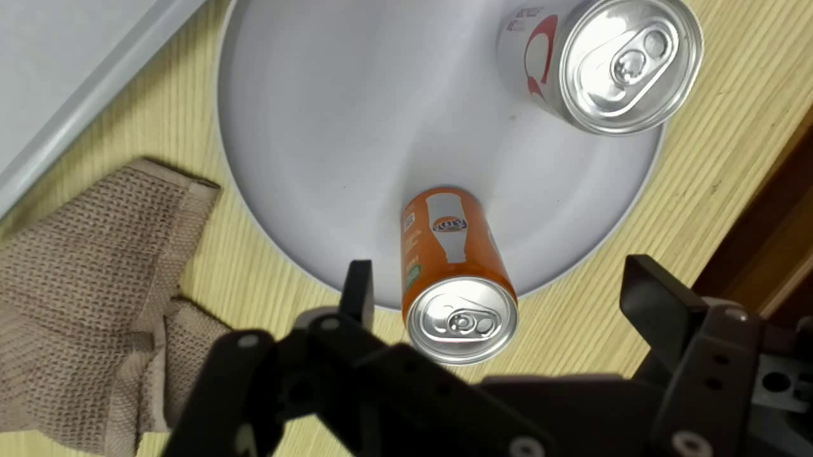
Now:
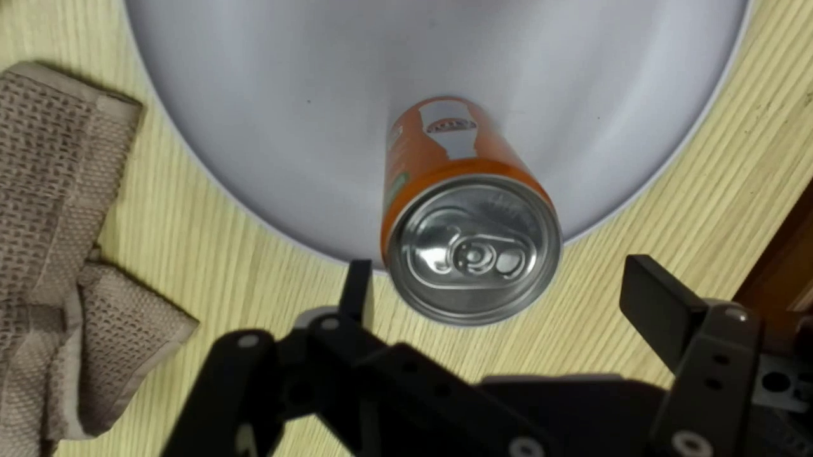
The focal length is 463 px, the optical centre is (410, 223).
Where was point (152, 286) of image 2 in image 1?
[216, 316]
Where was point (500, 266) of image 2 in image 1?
[479, 328]
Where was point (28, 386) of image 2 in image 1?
[128, 392]
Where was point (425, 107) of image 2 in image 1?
[431, 199]
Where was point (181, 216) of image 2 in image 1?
[243, 265]
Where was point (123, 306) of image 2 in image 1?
[195, 331]
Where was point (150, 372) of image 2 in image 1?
hidden
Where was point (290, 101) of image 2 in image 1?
[330, 187]
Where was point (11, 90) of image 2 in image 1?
[130, 181]
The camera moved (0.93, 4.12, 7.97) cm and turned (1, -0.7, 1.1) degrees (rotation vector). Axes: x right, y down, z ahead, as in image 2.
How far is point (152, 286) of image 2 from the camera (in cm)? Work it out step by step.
Match in image 1: (216, 316)
Lens distortion: small
Without the rotation = (216, 316) rotated by (-1, 0.7, -1.1) degrees = (224, 328)
Parallax in x = 224 - 152 = 72 px
Pixels from centre = 224 - 410 = -186 px
Depth = (focal length * move right - pixels from centre * move ahead) / parallax = (463 * 0.93 - (-186) * 7.97) / 72 = (430.59 - (-1482.42)) / 72 = 1913.01 / 72 = 26.6 cm
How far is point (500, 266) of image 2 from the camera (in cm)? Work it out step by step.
Match in image 1: (479, 328)
Lens distortion: small
Without the rotation = (479, 328) rotated by (-1, 0.7, -1.1) degrees = (487, 335)
Parallax in y = 335 - 266 = 69 px
Pixels from centre = 335 - 223 = 112 px
Depth = (focal length * move down - pixels from centre * move ahead) / parallax = (463 * 4.12 - 112 * 7.97) / 69 = (1907.56 - 892.64) / 69 = 1014.92 / 69 = 14.7 cm
